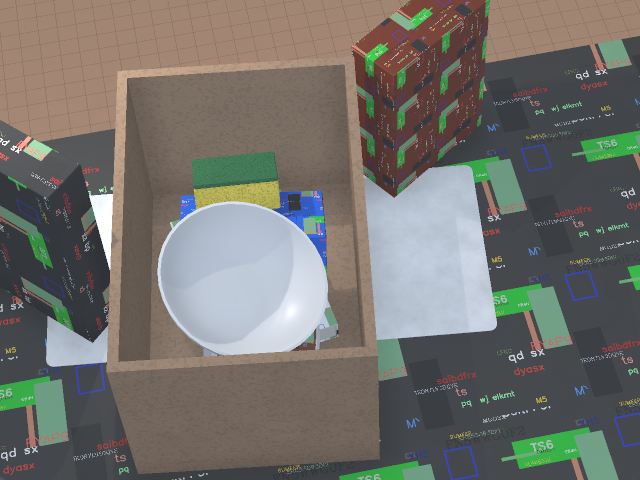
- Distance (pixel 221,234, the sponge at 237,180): 0.2 ft
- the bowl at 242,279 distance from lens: 5.2 ft
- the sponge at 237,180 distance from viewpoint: 5.3 ft
